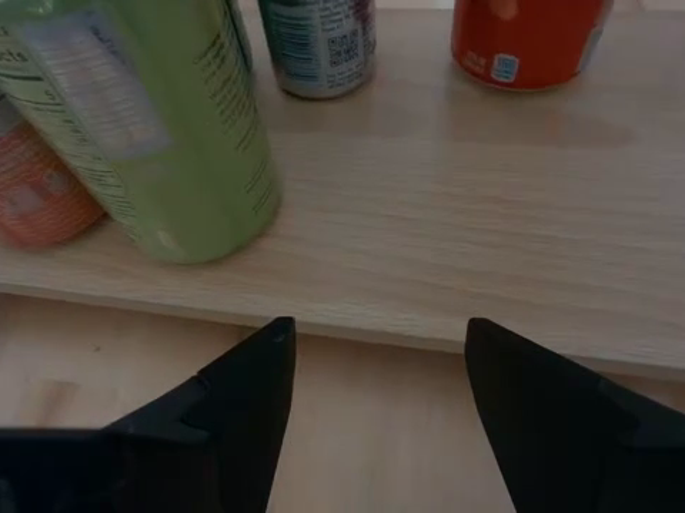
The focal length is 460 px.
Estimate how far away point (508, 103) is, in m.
0.218
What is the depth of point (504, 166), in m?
0.198
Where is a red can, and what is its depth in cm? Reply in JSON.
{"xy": [521, 40], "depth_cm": 19.1}
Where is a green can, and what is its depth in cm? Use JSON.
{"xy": [122, 71], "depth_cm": 11.2}
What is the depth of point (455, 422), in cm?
17.8
